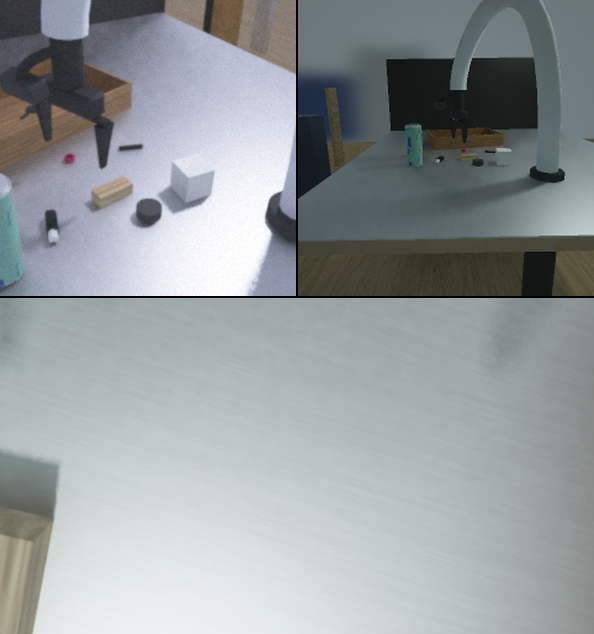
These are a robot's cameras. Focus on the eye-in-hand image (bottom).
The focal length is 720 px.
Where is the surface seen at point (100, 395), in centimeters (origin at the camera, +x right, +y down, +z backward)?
(-4.8, -1.8, -17.3)

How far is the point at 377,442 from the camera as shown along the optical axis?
0.591 ft

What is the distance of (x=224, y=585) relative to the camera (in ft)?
0.611

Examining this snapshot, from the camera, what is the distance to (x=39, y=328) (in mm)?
168

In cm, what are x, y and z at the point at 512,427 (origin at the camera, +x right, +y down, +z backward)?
(5.2, -0.9, -18.1)

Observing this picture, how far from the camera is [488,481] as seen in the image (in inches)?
7.25

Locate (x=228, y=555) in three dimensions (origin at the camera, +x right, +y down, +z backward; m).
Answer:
(-0.018, 0.023, -0.185)

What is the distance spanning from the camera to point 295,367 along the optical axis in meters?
0.175

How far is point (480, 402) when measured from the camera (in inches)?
7.06

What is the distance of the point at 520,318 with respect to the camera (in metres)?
0.176

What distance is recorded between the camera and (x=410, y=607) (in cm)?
19.1

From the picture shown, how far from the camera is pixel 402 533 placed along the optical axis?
0.610 ft
